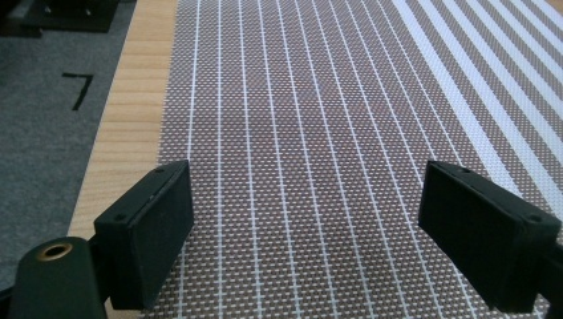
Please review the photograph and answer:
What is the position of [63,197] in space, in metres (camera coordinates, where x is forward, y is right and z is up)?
(0.728, -0.557, -0.096)

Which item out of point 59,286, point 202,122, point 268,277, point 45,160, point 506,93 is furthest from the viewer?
point 45,160

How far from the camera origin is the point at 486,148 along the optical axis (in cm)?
14.6

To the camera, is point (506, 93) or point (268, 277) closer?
point (268, 277)

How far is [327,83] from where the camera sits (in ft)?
0.512

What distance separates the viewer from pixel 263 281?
0.326 feet

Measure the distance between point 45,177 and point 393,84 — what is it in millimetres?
904

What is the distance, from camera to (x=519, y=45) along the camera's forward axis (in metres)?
0.203

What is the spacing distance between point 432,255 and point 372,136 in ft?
0.192

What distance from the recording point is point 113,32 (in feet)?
3.549

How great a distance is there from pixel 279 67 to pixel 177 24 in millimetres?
66

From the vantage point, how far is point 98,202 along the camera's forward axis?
0.350ft

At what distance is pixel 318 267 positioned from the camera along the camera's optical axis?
0.104m

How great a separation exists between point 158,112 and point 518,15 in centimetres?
27.9

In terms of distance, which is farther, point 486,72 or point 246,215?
point 486,72

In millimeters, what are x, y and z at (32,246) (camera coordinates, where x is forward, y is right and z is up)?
(658, -573, -200)

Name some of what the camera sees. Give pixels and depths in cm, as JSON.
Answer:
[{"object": "mat", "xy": [306, 133], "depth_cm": 13.6}]

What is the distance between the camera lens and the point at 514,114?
0.163 m
